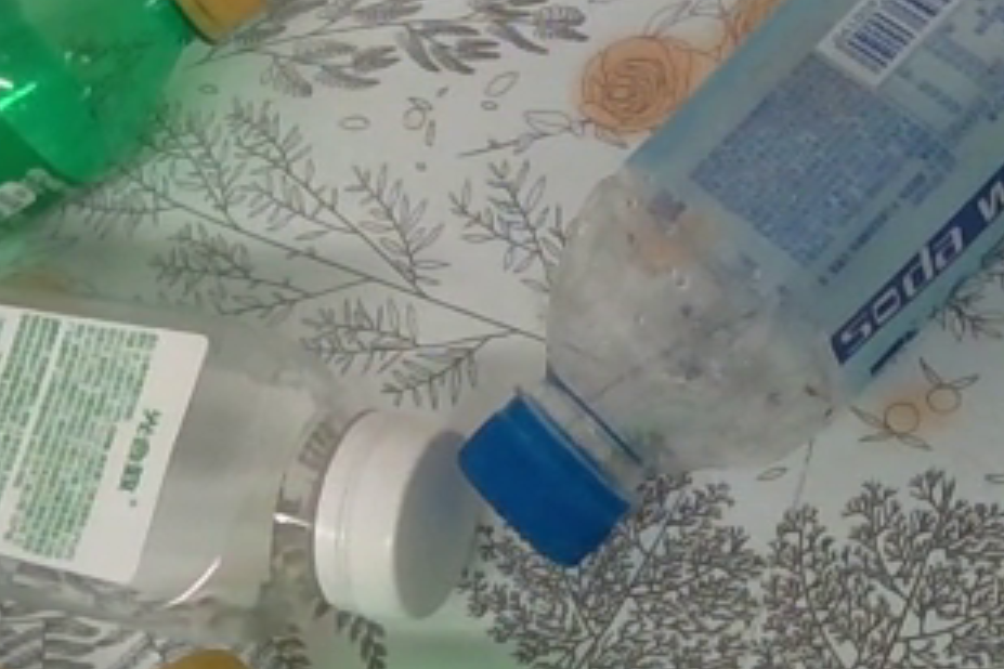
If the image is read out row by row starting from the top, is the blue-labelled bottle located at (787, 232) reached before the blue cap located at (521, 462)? Yes
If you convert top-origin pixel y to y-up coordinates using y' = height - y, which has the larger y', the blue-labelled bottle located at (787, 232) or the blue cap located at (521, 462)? The blue-labelled bottle
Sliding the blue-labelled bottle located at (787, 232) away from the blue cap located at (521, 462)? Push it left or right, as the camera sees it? Right
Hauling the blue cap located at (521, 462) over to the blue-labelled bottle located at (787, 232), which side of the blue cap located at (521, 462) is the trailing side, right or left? Left
